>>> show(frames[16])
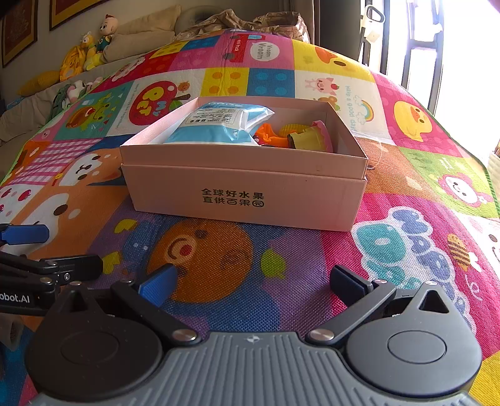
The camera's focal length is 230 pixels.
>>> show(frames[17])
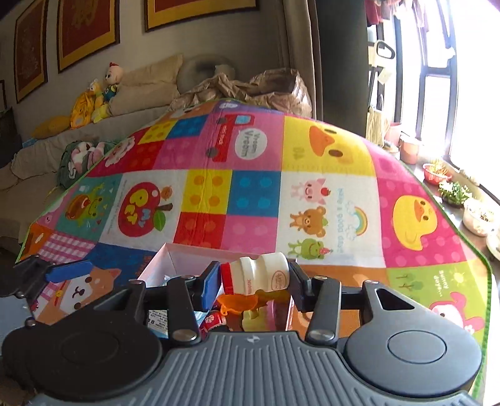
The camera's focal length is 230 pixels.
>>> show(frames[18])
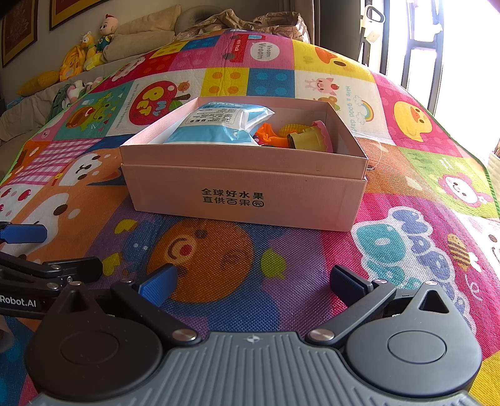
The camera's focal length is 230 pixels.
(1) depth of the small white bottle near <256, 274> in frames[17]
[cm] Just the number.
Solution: 12.0
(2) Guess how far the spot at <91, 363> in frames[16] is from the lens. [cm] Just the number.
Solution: 3.7
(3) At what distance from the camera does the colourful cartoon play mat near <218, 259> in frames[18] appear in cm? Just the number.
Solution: 16.8
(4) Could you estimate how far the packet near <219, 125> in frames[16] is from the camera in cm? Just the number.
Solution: 20.5
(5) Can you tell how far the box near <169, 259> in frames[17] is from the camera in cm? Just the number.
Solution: 34.4
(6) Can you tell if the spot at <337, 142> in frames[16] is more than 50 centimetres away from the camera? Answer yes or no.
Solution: no
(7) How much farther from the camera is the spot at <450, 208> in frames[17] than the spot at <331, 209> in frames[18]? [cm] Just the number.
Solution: 126.5
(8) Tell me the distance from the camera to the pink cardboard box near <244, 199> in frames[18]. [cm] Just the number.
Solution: 18.1
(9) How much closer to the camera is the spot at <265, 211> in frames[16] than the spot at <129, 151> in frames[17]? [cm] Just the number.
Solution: 38.6
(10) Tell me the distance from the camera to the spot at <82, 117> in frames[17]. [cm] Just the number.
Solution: 123.6
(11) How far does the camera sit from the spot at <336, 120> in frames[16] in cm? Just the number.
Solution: 24.7
